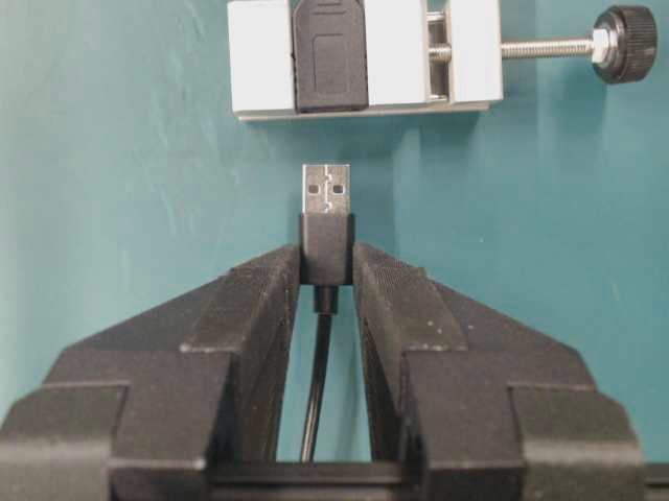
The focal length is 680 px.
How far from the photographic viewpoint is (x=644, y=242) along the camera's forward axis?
18.0cm

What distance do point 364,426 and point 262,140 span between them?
0.08 meters

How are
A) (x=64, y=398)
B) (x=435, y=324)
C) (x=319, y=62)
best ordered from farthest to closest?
(x=319, y=62)
(x=435, y=324)
(x=64, y=398)

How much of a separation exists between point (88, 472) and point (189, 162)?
0.12 meters

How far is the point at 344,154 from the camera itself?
6.84 inches

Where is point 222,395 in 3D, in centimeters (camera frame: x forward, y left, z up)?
(7.6, 1.2, -1.5)

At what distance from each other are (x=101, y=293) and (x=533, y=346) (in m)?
0.12

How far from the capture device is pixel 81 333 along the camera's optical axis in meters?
0.17

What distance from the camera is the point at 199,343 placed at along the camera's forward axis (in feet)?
0.28

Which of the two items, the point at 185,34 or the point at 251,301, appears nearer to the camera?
the point at 251,301

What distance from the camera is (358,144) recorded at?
174mm

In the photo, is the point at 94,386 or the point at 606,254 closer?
the point at 94,386

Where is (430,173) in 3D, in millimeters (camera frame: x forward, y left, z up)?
(176, -26, 22)

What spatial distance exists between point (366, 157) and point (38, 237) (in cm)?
8.5

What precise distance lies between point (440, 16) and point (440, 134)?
0.098ft

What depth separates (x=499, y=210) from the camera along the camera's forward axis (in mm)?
177

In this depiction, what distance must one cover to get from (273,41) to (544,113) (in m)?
0.08

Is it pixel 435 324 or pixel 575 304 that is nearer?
pixel 435 324

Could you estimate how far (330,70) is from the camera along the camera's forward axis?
14.5 centimetres

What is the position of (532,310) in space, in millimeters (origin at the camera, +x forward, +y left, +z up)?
(179, -53, -13)

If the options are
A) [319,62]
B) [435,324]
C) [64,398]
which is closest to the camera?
[64,398]

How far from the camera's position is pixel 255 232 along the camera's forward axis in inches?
6.80

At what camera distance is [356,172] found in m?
0.17
